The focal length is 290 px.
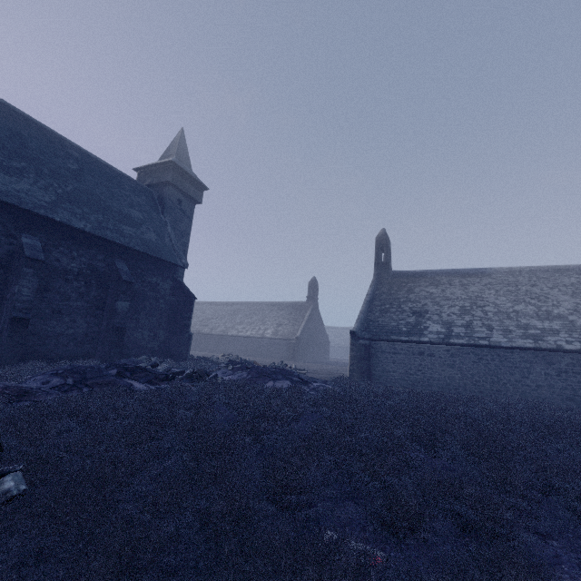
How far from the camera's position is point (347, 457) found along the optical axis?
4.27 metres

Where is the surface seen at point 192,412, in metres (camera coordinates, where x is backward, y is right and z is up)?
(-6.77, -2.30, -2.85)

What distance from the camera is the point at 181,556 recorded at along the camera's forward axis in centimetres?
222

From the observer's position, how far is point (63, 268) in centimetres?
1430

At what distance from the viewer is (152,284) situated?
18.9m

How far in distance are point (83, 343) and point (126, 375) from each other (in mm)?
6727

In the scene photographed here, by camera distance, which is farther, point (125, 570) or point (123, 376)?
point (123, 376)

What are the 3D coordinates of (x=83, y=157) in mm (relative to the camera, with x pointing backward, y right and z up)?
(-18188, -12987, 8326)

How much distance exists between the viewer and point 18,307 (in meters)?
11.9

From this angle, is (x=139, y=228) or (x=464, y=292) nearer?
(x=139, y=228)

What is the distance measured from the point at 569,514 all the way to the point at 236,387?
26.5ft

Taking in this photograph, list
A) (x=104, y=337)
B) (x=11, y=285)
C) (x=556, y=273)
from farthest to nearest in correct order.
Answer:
(x=556, y=273) → (x=104, y=337) → (x=11, y=285)

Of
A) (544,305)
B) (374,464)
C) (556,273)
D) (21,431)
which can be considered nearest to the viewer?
(374,464)

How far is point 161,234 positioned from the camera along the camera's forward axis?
21.0m

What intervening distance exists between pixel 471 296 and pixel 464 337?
4480mm

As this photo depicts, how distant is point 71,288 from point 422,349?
1969 centimetres

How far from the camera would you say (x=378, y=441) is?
5312mm

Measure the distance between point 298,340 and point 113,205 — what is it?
2633 cm

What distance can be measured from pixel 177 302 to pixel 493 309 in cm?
2090

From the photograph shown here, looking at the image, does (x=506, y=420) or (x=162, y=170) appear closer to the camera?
(x=506, y=420)

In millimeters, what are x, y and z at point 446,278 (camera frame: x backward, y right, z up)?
(-22906, 12276, 966)

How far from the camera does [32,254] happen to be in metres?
12.5

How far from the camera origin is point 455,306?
774 inches
